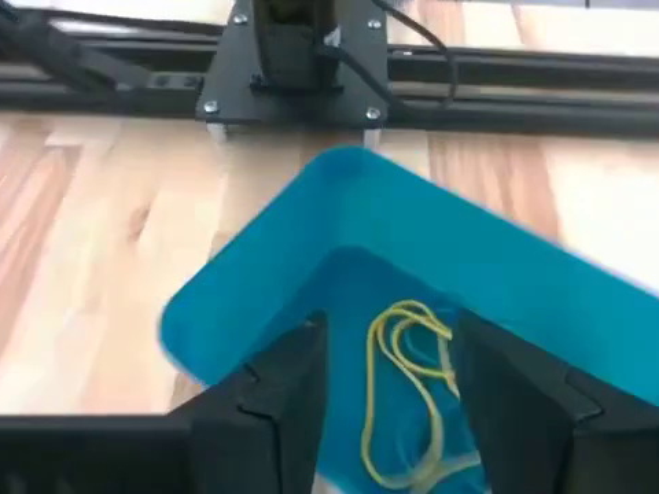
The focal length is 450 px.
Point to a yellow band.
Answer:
(407, 371)

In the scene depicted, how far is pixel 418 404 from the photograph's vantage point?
8.17 inches

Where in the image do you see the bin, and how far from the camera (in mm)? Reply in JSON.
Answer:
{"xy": [527, 309], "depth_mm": 213}

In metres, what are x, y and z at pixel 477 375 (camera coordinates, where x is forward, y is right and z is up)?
(0.088, 0.030, -0.026)

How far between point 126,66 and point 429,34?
0.223 meters

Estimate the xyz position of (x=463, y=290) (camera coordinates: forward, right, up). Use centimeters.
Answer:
(22.7, 6.9, -2.2)

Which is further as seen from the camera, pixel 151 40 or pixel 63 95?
pixel 151 40

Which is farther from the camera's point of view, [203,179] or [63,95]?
[63,95]

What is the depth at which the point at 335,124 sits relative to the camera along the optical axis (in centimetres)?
29.1

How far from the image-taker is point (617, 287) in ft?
0.584

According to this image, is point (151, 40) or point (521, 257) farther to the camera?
point (151, 40)

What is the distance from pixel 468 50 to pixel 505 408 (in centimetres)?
32.8

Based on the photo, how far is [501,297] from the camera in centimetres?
21.6

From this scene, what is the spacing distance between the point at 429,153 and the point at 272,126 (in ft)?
0.366

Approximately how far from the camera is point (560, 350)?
216mm

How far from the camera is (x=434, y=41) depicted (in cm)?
34.2

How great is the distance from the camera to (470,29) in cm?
38.5

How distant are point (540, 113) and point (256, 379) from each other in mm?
305

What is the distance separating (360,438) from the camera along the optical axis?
0.655 feet
